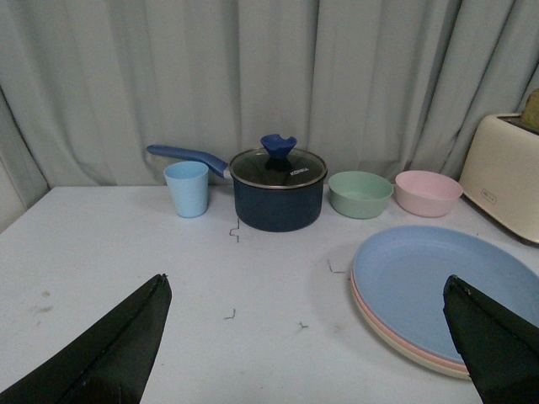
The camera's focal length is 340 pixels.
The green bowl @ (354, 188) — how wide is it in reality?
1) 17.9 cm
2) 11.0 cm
2) 11.0 cm
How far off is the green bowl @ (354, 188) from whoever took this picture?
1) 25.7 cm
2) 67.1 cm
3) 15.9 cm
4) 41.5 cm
2) 67.1 cm
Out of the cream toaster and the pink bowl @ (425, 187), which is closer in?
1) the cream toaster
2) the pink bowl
1) the cream toaster
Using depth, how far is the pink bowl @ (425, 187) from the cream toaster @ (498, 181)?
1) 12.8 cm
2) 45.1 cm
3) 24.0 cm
1) 12.8 cm
